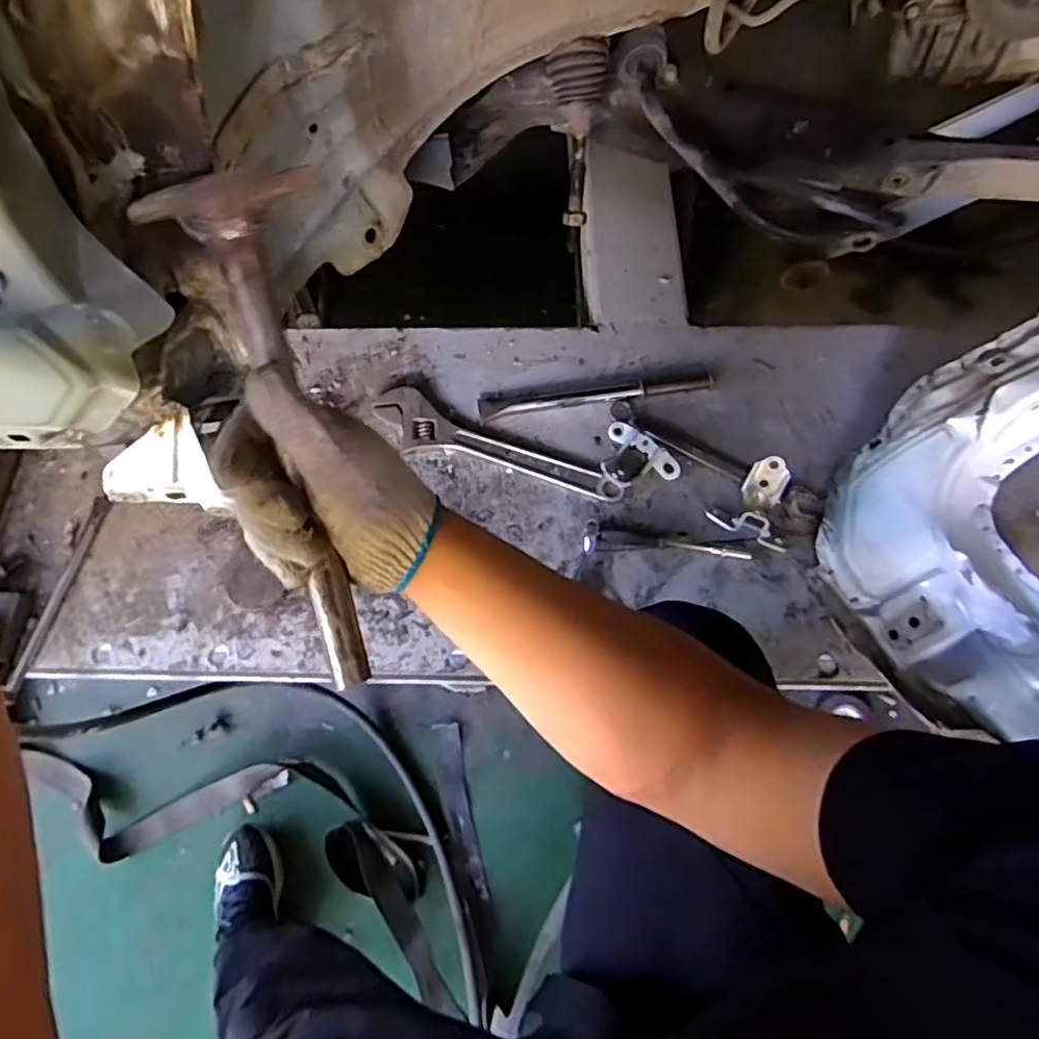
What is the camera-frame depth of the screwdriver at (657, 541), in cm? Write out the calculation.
Edge pixels: (583, 537), (749, 544)
True size parallel to the image plane: about 21.1 cm
Apparent size = sqrt((749 - 583)^2 + (544 - 537)^2) = 166 px
Focal length: about 670 px
Depth = focal length * true size / apparent size = 670 * 21.1 / 166 = 85.2 cm
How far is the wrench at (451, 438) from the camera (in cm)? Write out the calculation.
Edge pixels: (377, 398), (613, 502)
True size parallel to the image plane: about 35.0 cm
Apparent size = sqrt((613 - 377)^2 + (502 - 398)^2) = 258 px
Depth = focal length * true size / apparent size = 670 * 35.0 / 258 = 90.9 cm
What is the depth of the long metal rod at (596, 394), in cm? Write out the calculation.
Edge pixels: (480, 410), (714, 381)
True size parallel to the image plane: about 33.0 cm
Apparent size = sqrt((714 - 480)^2 + (410 - 381)^2) = 236 px
Depth = focal length * true size / apparent size = 670 * 33.0 / 236 = 93.7 cm
